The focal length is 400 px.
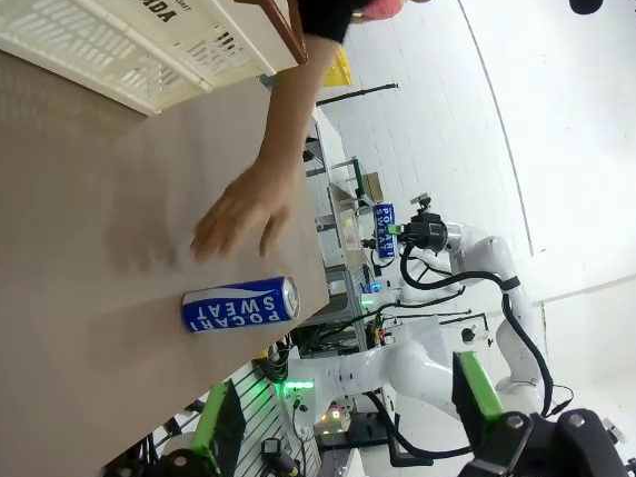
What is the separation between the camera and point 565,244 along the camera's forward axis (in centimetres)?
377.6

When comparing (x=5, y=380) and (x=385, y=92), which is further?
(x=385, y=92)

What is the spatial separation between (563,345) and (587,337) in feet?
1.007

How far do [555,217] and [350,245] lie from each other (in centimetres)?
252.5

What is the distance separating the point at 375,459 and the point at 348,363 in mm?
3222

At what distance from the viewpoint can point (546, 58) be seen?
3.675 m

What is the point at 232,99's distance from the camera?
0.752m

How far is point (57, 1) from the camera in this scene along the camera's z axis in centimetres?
21.1

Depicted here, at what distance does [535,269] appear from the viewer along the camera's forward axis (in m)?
3.917

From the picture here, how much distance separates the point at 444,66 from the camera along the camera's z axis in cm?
407.4

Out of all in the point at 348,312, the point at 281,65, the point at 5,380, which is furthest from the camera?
the point at 348,312

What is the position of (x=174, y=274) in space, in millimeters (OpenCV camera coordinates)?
(-171, 41, 456)

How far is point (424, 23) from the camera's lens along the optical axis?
409.7 cm

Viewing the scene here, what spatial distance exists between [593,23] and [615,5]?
0.509 m

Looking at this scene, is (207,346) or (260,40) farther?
(207,346)

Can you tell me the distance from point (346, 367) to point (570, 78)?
430.0 centimetres

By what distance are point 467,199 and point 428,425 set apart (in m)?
2.536

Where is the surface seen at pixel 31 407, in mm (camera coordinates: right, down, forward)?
(-209, 120, 221)

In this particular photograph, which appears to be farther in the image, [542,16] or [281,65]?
[542,16]

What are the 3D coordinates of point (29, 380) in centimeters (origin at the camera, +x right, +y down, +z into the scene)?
(-21.2, 10.1, 22.7)

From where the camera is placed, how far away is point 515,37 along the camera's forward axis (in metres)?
3.772

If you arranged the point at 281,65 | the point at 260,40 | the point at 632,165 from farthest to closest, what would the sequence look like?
the point at 632,165
the point at 281,65
the point at 260,40

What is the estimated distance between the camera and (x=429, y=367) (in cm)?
91.8
